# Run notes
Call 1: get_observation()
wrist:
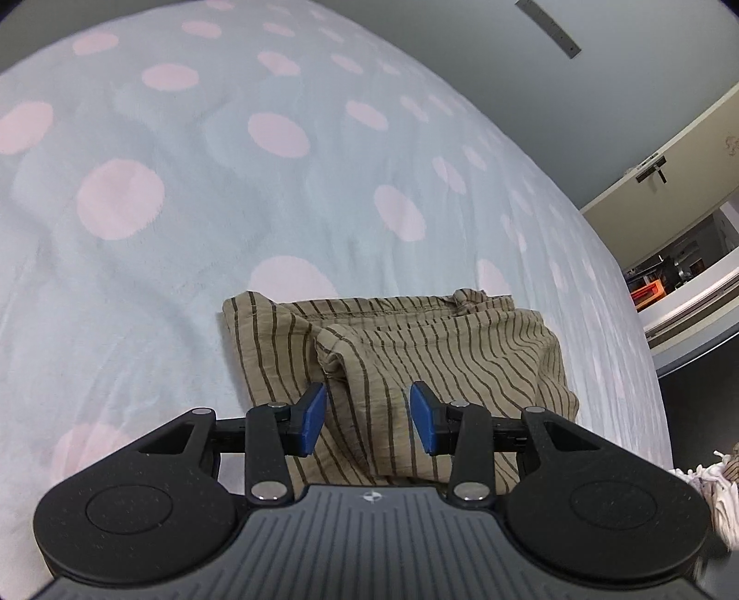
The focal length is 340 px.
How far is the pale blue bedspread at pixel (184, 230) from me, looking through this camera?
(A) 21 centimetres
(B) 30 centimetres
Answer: A
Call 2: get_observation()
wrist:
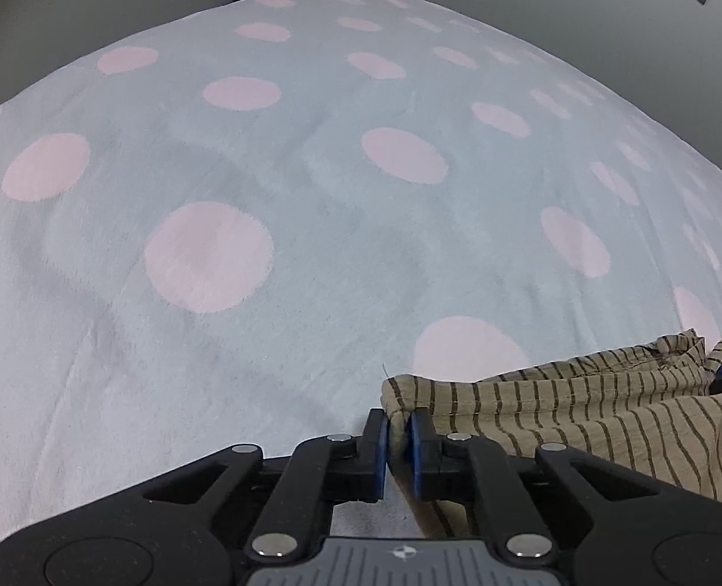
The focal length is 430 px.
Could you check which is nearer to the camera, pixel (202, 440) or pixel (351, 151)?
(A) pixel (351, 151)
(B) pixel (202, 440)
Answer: B
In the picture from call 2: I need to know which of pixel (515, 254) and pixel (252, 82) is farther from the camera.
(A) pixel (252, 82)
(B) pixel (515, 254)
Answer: A
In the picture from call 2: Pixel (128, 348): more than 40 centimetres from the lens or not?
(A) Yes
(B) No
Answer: B
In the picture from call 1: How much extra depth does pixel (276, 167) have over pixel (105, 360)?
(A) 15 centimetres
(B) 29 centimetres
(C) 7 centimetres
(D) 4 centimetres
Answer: A
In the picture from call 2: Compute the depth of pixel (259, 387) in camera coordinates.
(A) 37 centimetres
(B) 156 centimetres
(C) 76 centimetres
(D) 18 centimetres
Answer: D
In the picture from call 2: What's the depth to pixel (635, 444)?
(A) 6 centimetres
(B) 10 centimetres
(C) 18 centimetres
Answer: C
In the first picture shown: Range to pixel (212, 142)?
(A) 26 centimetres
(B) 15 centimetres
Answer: A
